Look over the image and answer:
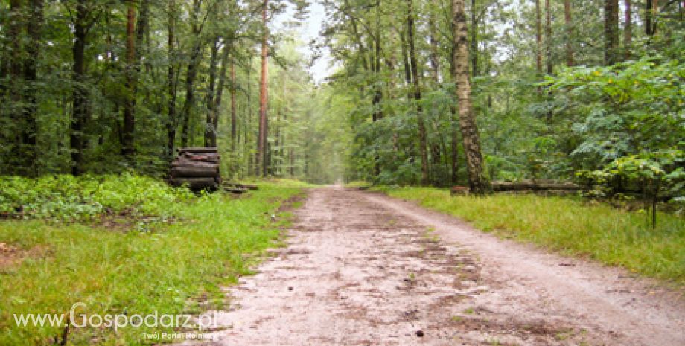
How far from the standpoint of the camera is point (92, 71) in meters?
15.6

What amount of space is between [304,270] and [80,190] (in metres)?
7.26

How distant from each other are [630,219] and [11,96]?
1425 centimetres

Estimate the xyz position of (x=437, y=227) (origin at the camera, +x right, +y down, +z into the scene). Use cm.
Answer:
(204, 117, 794)

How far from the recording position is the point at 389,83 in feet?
69.4

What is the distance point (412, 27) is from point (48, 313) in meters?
17.9

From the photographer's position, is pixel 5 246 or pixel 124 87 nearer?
pixel 5 246

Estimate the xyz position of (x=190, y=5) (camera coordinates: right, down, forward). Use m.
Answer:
(-7.43, -8.17, 18.06)

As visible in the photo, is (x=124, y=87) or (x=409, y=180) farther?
(x=409, y=180)

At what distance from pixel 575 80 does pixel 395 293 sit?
189 inches

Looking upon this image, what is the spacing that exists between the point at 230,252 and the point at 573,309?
4.08 m

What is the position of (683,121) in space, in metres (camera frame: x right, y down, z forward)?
(5.09, -0.77, 5.53)

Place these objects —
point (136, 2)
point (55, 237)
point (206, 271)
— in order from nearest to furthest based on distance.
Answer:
1. point (206, 271)
2. point (55, 237)
3. point (136, 2)

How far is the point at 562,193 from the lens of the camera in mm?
11250

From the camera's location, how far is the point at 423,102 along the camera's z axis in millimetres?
15641

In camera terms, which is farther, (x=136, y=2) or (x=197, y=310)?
(x=136, y=2)

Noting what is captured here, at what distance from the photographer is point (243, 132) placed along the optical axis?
38.6 meters

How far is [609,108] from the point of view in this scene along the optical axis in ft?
24.5

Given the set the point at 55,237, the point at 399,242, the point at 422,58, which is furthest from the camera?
the point at 422,58

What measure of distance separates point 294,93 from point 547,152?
124ft

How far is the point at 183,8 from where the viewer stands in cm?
1825

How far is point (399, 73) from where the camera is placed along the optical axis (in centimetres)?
2208

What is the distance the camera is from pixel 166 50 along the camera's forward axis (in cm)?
1773
